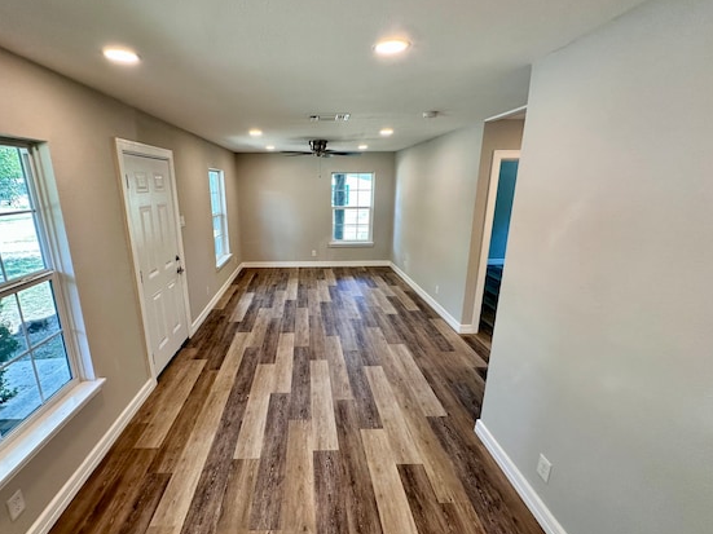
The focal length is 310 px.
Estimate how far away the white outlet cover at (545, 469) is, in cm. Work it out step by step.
Endpoints: (541, 453), (545, 483)
Physical span ≈ 15.3 cm
Apparent span = √((545 − 541)² + (483 − 453)²) = 30 px
Distance from the camera = focal length × physical span ÷ apparent span = 310 × 15.3 ÷ 30 = 158.1 cm
